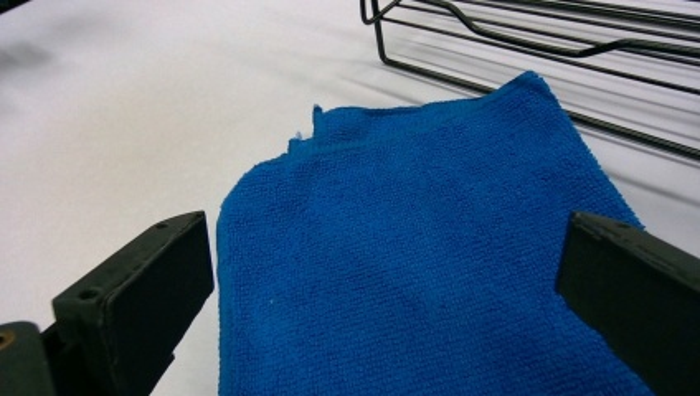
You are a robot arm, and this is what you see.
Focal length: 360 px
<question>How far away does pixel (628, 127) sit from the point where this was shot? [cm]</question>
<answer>Approx. 18.1cm</answer>
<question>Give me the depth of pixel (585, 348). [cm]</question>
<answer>Approx. 11.4cm</answer>
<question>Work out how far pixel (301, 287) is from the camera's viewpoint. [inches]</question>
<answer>Approx. 5.8in</answer>
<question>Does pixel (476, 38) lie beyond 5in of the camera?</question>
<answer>Yes</answer>
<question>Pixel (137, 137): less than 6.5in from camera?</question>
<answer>No</answer>
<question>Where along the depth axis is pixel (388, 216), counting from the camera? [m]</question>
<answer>Approx. 0.160m</answer>
